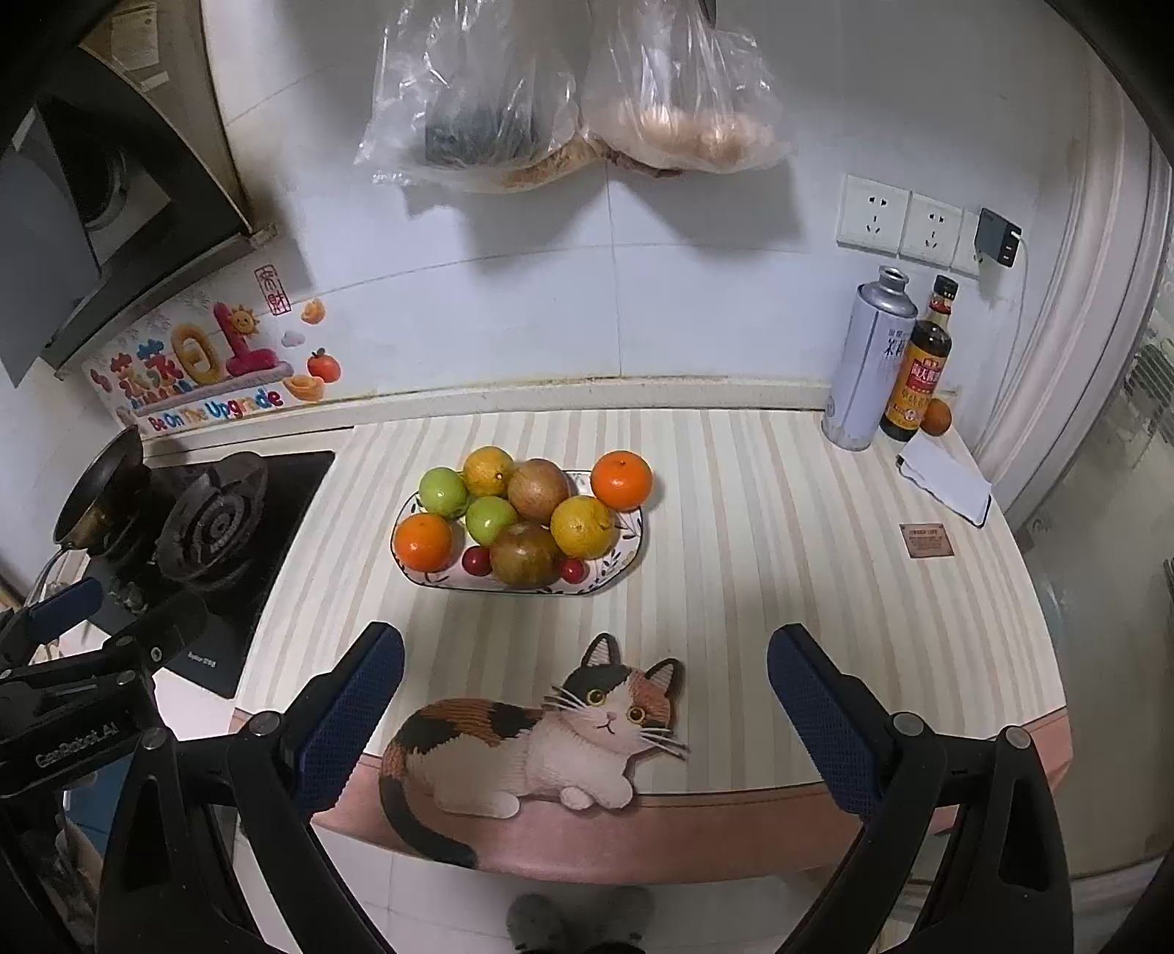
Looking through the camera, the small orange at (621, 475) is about 44cm away.
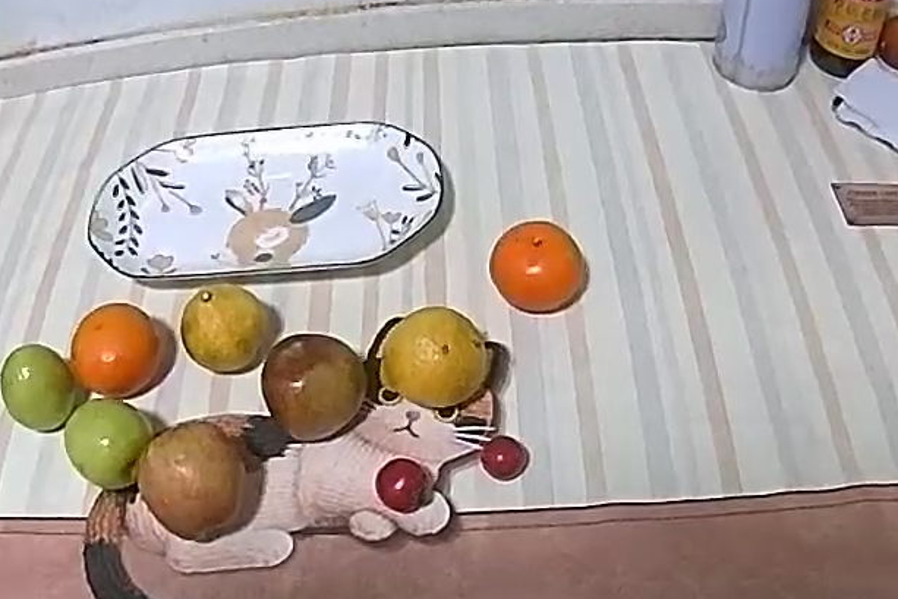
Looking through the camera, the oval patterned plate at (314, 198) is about 69cm away.
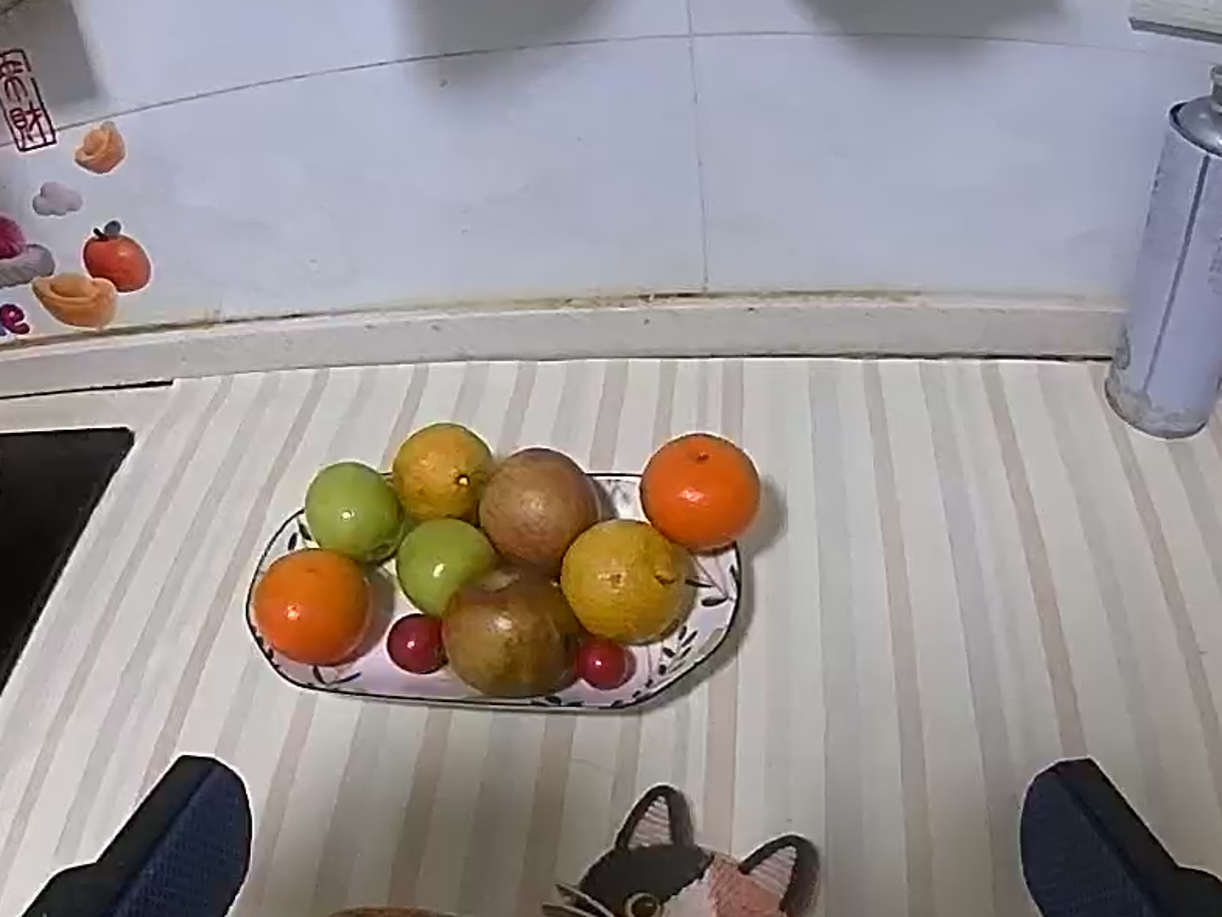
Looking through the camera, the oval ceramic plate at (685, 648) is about 49cm away.
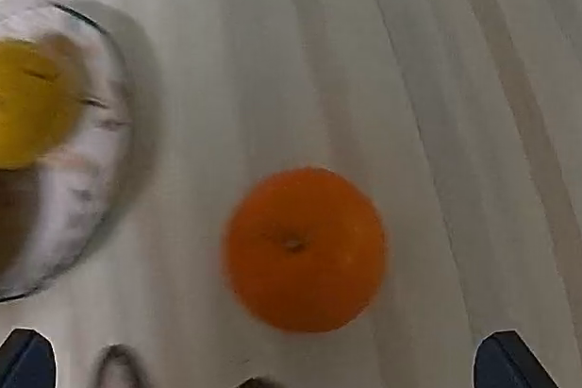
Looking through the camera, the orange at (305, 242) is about 20cm away.
